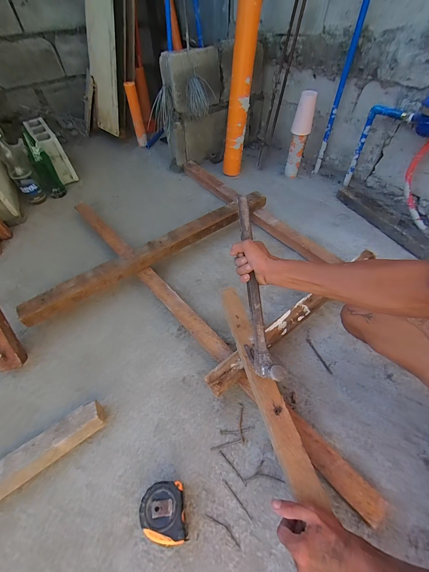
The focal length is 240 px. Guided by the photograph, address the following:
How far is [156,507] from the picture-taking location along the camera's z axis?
426 millimetres

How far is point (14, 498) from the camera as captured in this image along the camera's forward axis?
1.550 ft

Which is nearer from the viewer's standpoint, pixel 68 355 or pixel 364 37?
pixel 68 355

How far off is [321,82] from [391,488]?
4.275 ft

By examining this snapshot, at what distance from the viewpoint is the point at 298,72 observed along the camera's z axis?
3.429 ft

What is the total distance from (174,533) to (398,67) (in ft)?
4.464

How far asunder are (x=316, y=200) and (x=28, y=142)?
4.103 feet

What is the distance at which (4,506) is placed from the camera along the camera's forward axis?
18.33 inches

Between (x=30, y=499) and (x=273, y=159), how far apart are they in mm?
1517

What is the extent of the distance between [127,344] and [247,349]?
0.349 meters

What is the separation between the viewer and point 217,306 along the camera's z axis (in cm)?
73.6

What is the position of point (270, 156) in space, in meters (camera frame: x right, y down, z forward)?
(0.302, -0.701, 1.306)

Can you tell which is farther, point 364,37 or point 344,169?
point 344,169

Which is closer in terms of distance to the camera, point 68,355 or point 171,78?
point 68,355

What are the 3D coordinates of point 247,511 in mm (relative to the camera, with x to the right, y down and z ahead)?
(62, 422, 451)

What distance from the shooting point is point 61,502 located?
0.468 metres

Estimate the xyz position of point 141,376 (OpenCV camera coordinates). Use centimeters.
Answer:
(-18.7, 23.1, 61.6)

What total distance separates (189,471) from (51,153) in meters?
1.402

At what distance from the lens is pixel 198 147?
1.241m

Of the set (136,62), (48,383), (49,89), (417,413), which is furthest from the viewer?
(49,89)

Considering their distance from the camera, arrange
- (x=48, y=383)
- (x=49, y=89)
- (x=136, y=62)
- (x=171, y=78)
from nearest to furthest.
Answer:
(x=48, y=383)
(x=171, y=78)
(x=136, y=62)
(x=49, y=89)

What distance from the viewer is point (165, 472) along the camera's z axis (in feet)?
1.608

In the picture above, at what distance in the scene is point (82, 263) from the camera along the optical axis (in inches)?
35.24
